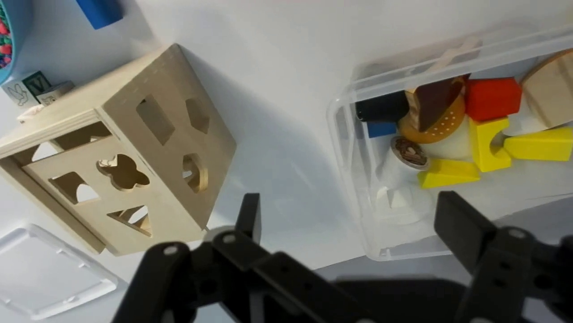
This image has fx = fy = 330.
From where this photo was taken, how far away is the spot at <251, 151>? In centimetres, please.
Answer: ~42.6 cm
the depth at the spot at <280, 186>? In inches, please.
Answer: ~18.1 in
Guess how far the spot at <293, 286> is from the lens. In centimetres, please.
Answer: ~8.4 cm
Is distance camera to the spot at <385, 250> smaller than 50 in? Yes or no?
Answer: Yes
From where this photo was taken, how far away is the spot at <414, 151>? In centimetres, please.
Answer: ~36.7 cm
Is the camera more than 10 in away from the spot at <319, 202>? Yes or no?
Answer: Yes
